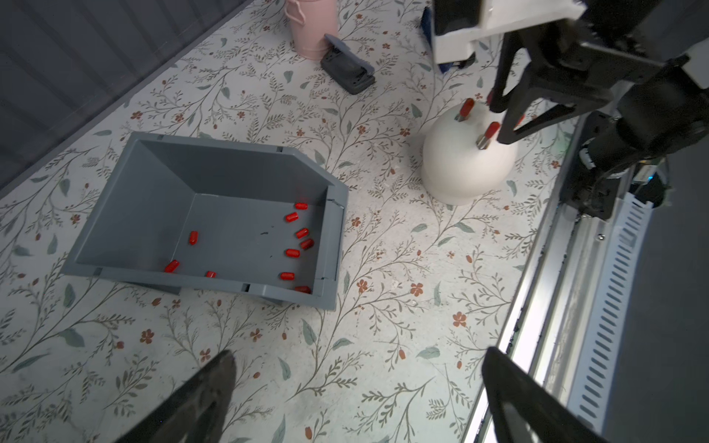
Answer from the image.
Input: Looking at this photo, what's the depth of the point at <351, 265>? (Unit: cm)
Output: The point at <351, 265> sits about 34.9 centimeters away.
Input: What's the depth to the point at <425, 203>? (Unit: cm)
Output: I'd estimate 38.5 centimeters.
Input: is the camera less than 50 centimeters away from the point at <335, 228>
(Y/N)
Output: Y.
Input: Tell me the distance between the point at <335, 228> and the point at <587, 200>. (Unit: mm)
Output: That's roughly 385 millimeters.
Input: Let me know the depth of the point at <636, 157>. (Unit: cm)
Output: 34.3 centimeters or so.
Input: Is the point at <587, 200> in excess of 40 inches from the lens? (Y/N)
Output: N.
